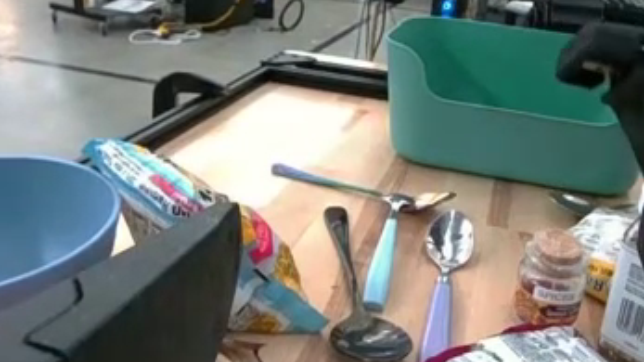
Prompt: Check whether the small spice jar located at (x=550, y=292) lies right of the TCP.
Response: Yes

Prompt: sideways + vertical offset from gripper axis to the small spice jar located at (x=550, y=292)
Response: Right: 86 millimetres / down: 163 millimetres

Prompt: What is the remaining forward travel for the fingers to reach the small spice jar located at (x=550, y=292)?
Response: 206 millimetres

